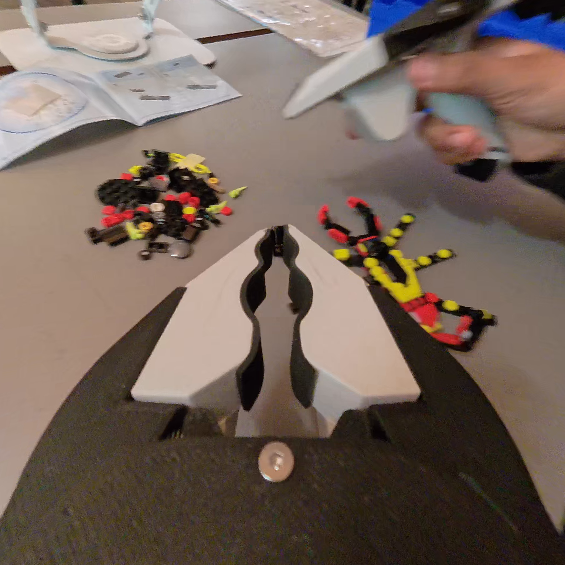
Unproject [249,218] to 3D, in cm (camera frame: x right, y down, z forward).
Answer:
(-2.8, -5.8, 25.3)

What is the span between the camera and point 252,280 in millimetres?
99

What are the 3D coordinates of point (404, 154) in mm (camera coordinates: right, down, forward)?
(144, -154, 340)

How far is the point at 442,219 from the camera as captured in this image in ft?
0.95

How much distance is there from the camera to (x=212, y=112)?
1.071 feet

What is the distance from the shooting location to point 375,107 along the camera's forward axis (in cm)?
18.2

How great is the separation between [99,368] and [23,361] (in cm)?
14.7

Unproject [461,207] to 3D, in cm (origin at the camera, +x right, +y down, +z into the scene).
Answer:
(18.6, -8.1, 30.4)

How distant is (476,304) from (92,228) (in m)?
0.30

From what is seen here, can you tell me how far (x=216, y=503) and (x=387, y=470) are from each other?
0.03m

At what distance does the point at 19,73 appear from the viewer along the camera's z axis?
271mm

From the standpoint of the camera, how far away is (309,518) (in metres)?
0.05

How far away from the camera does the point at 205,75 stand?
0.36 m

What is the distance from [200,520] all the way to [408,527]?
0.100 ft

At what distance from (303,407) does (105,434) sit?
0.14 meters

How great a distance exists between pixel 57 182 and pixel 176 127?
0.417 feet

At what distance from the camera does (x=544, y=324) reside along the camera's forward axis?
0.793 ft

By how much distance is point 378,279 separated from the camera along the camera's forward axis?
0.22 metres
